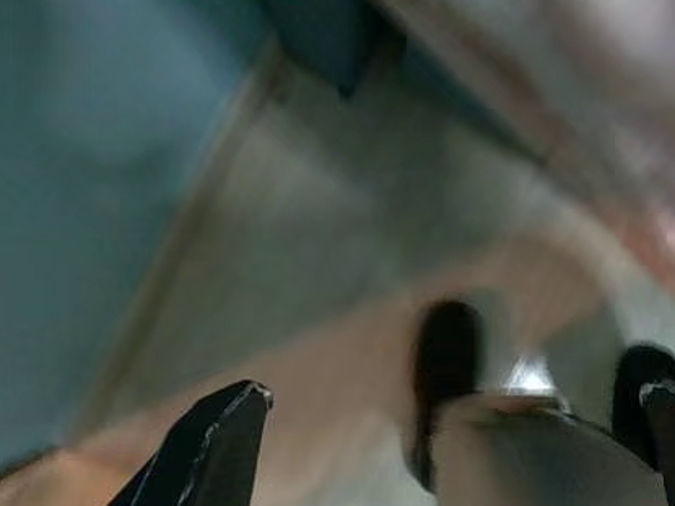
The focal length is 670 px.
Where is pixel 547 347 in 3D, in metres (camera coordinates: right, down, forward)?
(0.216, 0.096, 0.660)

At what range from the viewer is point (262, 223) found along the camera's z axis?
2.258ft

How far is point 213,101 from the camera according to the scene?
1.943ft

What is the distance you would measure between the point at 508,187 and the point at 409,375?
0.214 m

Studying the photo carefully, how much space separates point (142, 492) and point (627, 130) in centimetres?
16.9

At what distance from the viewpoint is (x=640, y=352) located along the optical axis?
2.048 feet

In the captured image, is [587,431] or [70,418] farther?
[70,418]

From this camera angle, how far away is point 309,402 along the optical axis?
2.222 ft

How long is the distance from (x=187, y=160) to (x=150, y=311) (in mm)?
166

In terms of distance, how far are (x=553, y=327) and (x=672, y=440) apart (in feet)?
1.938

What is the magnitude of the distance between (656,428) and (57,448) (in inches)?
26.56

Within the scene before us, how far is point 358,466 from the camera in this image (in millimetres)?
674

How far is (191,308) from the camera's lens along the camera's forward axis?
698 mm

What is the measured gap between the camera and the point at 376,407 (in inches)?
26.48

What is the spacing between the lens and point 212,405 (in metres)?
0.098

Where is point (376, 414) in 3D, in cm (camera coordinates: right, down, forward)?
(4.1, 16.4, 67.2)

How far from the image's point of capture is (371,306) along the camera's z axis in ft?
2.223

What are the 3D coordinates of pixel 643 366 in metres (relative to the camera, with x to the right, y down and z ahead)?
(0.292, 0.108, 0.602)

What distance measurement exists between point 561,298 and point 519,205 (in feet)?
0.345
